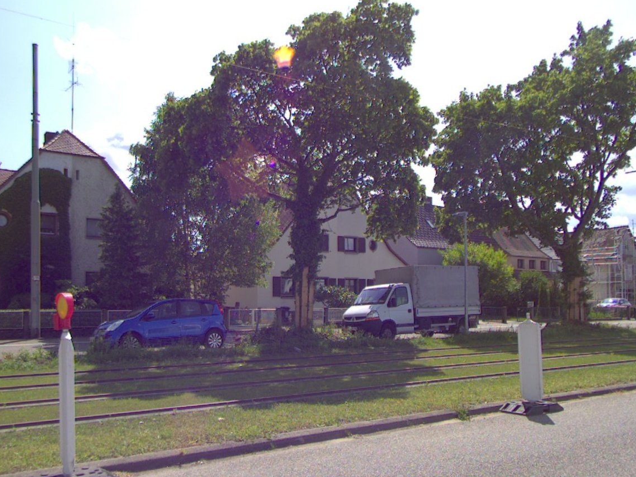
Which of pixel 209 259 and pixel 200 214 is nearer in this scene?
pixel 209 259

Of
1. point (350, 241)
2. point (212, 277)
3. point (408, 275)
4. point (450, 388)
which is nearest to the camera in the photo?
point (450, 388)

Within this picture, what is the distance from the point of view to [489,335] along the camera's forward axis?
20.8 metres

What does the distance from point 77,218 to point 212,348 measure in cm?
1639

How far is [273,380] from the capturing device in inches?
385

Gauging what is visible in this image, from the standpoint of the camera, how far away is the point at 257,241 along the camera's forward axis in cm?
2497

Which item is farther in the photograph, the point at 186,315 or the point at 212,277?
the point at 212,277

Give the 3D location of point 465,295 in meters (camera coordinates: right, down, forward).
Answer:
(5.87, 2.23, 23.19)

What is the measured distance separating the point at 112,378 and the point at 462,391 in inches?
237

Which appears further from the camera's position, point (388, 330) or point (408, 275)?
point (408, 275)

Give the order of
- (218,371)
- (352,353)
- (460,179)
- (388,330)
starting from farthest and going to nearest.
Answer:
(460,179), (388,330), (352,353), (218,371)

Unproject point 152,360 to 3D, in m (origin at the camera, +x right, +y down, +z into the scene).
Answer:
(-3.81, 2.69, 12.11)

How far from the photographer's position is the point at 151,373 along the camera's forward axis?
33.2 ft

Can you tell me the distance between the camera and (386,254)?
40295 millimetres

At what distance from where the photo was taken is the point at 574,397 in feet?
28.3

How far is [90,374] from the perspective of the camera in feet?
32.5

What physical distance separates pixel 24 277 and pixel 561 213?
25.3 metres

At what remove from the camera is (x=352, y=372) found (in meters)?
10.9

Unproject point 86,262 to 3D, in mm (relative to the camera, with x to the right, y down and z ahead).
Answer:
(-11877, 1120, 26907)

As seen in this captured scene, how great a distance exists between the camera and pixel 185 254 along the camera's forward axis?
23.9 m

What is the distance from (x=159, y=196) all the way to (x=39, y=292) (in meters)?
6.69

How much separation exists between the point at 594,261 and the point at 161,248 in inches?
2313

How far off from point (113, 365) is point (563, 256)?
24.3 metres
